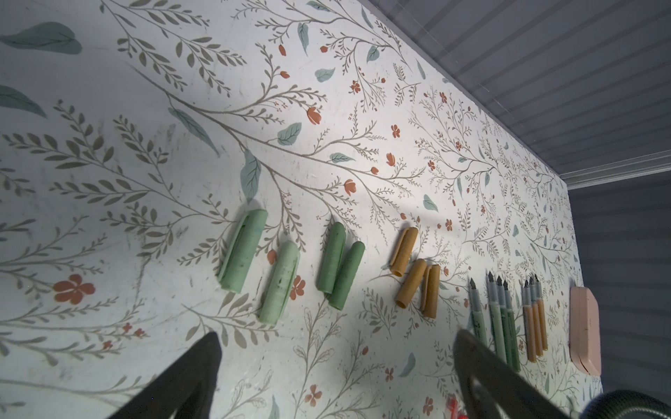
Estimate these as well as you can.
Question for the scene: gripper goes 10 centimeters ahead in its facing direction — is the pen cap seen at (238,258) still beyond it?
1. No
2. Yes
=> 1.
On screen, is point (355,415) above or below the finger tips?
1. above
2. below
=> 2.
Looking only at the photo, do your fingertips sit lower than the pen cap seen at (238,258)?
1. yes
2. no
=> 1.
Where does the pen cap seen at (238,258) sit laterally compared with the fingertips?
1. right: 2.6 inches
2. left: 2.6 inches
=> 2.
